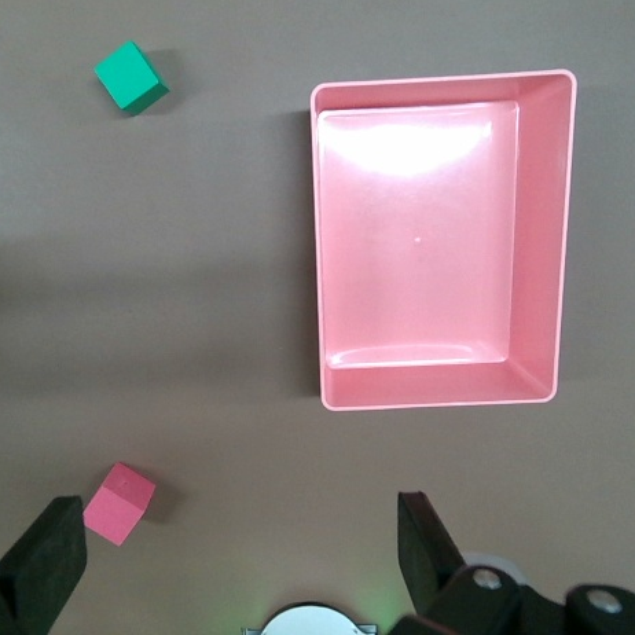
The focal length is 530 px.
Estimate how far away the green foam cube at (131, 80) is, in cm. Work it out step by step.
Physical span ≈ 6.1 cm
Edges: (113, 54), (149, 105)
Span in the image = sqrt((149 - 113)^2 + (105 - 54)^2) = 62 px
Depth = focal length * physical span / span in the image = 530 * 6.1 / 62 = 52.1 cm
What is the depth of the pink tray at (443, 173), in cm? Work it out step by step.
Physical span ≈ 25.6 cm
Edges: (316, 245), (564, 236)
Span in the image = sqrt((564 - 316)^2 + (245 - 236)^2) = 248 px
Depth = focal length * physical span / span in the image = 530 * 25.6 / 248 = 54.7 cm
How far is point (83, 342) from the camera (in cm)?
65.3
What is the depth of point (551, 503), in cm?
68.5
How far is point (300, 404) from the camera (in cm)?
66.3
